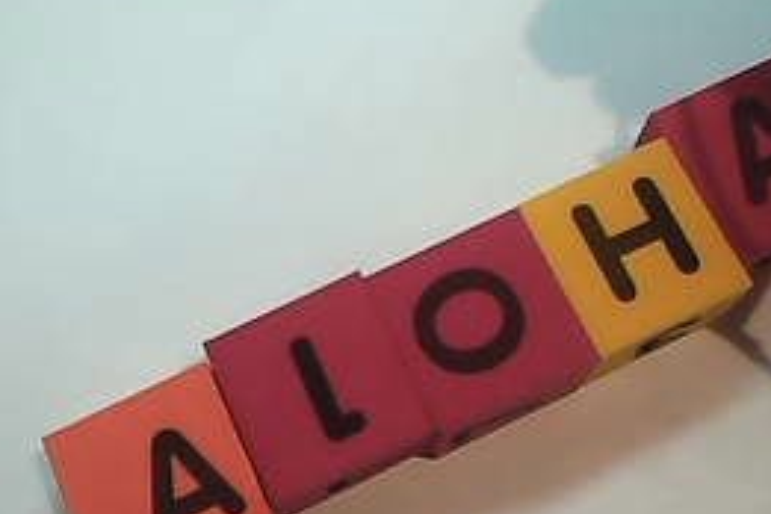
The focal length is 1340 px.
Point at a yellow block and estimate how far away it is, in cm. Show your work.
Pixel: (639, 252)
Endpoints: (595, 171), (683, 332)
Span in the image = sqrt((683 - 595)**2 + (332 - 171)**2) = 183 px
Actual span ~ 5.2 cm
Depth = focal length * actual span / span in the image = 1340 * 5.2 / 183 = 38.1 cm
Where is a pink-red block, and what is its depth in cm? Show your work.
Pixel: (317, 388)
Endpoints: (277, 308), (359, 479)
Span in the image = sqrt((359 - 277)**2 + (479 - 308)**2) = 190 px
Actual span ~ 5.2 cm
Depth = focal length * actual span / span in the image = 1340 * 5.2 / 190 = 36.7 cm
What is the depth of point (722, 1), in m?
0.468
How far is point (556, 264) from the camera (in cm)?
38.6
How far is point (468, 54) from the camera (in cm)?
46.6
